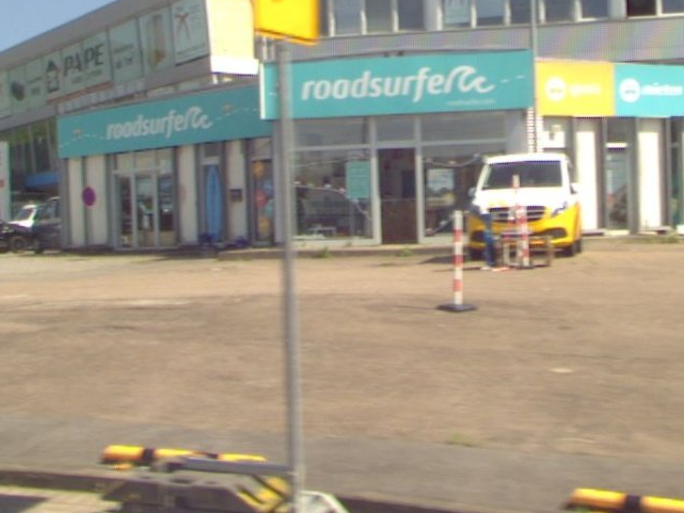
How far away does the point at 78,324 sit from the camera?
984 cm

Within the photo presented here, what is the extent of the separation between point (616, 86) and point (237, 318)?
19690 millimetres

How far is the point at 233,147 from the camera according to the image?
28.7 metres

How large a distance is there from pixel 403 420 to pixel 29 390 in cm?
286

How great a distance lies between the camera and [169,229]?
117 feet

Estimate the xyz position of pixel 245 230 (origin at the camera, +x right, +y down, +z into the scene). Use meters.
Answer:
(-2.60, -0.66, 28.57)

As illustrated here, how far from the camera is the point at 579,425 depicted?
603cm

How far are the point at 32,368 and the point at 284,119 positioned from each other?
1781cm

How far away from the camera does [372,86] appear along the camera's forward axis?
982 inches

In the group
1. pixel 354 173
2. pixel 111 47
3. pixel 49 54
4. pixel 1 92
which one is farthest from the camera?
pixel 1 92

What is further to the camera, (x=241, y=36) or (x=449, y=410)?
(x=241, y=36)

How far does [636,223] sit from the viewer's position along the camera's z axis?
2753 cm

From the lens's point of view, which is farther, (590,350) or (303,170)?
(303,170)

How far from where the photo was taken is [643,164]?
90.5ft

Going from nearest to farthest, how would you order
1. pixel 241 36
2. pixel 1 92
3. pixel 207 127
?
pixel 207 127
pixel 241 36
pixel 1 92

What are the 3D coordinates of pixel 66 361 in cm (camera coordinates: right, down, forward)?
(-216, 79, 830)

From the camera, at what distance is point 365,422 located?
20.4 feet

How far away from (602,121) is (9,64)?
41983 mm

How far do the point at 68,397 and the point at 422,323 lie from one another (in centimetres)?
345

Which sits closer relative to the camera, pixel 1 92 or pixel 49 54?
pixel 49 54

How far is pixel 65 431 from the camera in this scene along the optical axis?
6.36 meters

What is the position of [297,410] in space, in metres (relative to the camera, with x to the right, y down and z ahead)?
(-0.28, 0.94, 6.67)

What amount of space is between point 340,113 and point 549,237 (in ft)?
33.6
